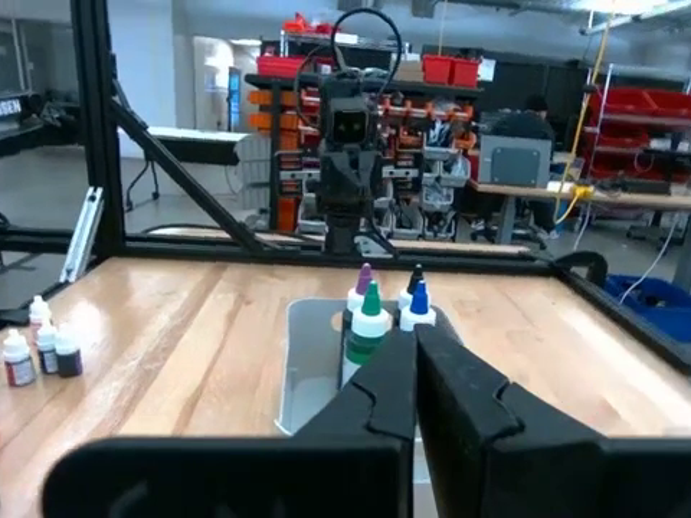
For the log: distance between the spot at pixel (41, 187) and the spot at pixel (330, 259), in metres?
3.720 metres
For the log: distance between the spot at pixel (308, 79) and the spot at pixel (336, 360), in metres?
2.089 metres
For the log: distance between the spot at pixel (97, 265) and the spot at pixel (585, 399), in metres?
0.667 metres
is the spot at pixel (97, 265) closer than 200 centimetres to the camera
yes
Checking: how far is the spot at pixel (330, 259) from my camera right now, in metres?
0.747 metres
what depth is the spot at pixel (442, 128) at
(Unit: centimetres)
217.1 centimetres
